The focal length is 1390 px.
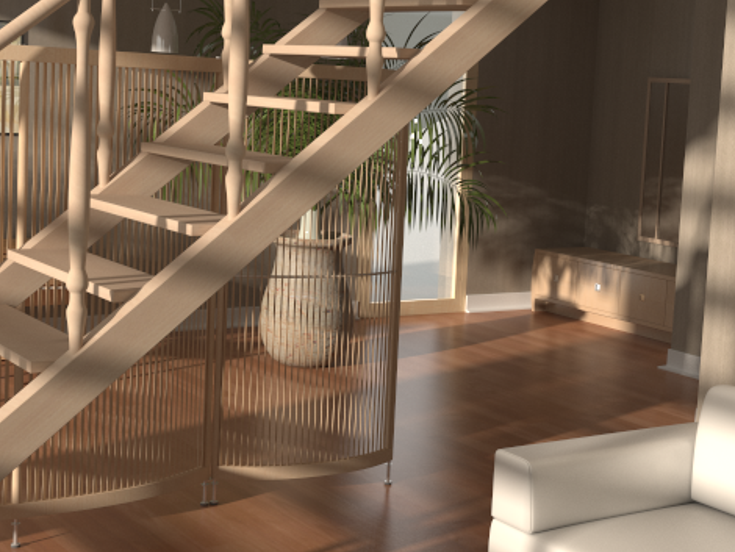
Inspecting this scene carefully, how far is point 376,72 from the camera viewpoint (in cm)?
393

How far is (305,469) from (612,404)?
2377mm

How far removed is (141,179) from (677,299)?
4286 mm

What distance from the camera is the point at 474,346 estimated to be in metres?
8.57

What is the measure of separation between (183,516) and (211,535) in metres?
0.23

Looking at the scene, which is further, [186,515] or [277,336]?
[277,336]

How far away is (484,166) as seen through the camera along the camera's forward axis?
32.1 ft

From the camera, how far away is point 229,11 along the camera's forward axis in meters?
4.68

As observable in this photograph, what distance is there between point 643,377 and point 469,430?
1743 mm

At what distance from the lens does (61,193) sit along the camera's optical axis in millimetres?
8224

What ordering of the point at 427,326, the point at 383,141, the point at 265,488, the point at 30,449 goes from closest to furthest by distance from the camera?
the point at 30,449, the point at 383,141, the point at 265,488, the point at 427,326

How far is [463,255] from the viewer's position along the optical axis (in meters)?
9.79

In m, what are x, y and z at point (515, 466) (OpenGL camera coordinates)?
(0.41, -0.53, -3.86)

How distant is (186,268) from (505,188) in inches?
252

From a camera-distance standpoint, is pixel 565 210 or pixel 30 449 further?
pixel 565 210

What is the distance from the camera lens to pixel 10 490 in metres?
5.36

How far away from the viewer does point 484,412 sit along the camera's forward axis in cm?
686

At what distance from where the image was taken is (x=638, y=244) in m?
9.84

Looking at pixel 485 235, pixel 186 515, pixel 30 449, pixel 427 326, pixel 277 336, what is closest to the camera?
pixel 30 449

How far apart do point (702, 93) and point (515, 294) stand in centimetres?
270

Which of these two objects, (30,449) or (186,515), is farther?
(186,515)

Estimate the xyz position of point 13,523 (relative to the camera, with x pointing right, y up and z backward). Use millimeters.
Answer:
(-1156, -811, -4735)

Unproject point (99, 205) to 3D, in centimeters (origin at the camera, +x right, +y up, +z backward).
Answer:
(-81, 22, -432)
